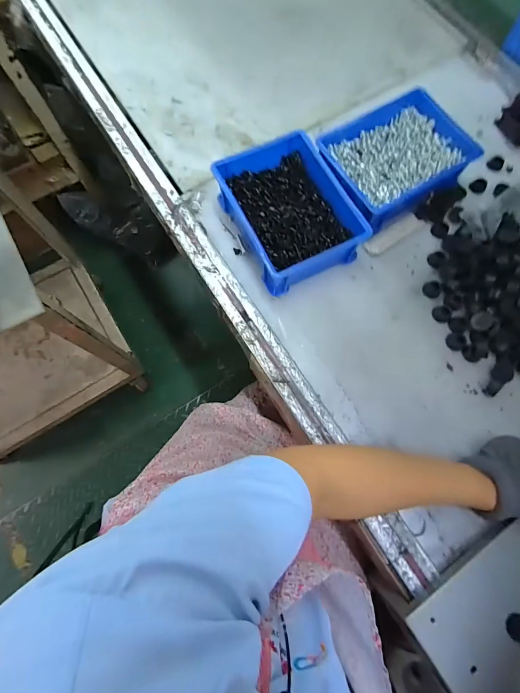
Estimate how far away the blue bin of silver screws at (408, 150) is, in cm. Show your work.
Endpoints: (342, 188), (452, 119)
Physical size ≈ 19.0 cm
Size in the image = √((452 − 342)² + (188 − 119)²) = 130 px
Focal length ≈ 330 px
Distance = focal length × physical size ÷ size in the image = 330 × 19.0 ÷ 130 = 48.2 cm
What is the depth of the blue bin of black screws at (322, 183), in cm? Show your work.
Endpoints: (257, 146), (326, 270)
Physical size ≈ 20.0 cm
Size in the image = √((326 − 257)² + (270 − 146)²) = 142 px
Distance = focal length × physical size ÷ size in the image = 330 × 20.0 ÷ 142 = 46.5 cm
